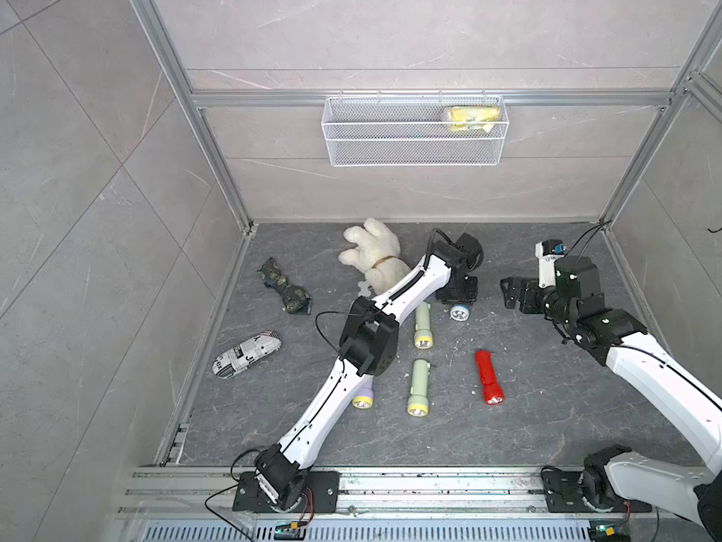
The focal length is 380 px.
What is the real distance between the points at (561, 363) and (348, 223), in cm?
74.5
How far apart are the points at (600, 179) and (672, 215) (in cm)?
22.5
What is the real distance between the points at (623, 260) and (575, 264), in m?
0.71
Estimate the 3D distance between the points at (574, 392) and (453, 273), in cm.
42.0
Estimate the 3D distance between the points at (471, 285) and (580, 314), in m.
0.36
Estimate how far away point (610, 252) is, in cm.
118.3
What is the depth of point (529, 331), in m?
0.99
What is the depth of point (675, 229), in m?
0.98
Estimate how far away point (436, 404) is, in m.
0.87
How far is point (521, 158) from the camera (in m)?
1.08
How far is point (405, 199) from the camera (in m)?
1.21
